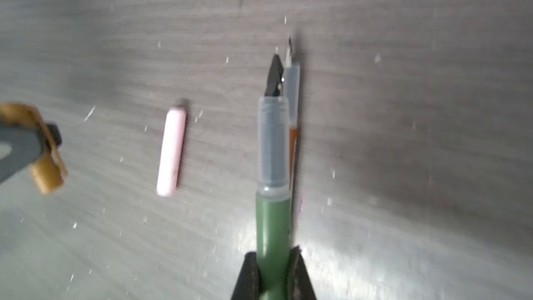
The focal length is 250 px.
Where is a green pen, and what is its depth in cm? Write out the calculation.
Pixel: (274, 195)
Edge pixels: (256, 198), (291, 198)
Size in pixels = 291 − 256 = 35 px
Physical size ≈ 1.1 cm
Distance from the camera = focal length × physical size ÷ size in pixels = 250 × 1.1 ÷ 35 = 7.9 cm
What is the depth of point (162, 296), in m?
0.200
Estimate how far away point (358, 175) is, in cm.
12.5
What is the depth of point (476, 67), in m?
0.101
